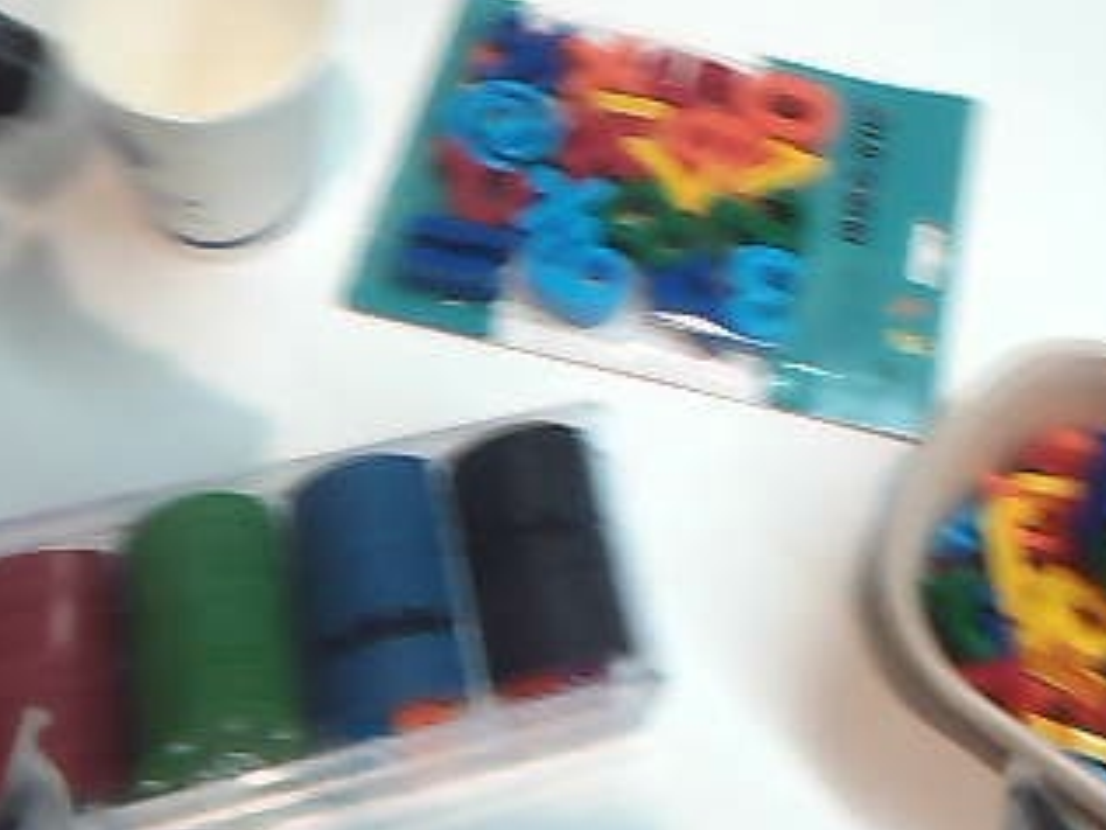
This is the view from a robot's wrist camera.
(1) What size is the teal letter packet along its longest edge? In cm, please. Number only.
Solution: 17.4
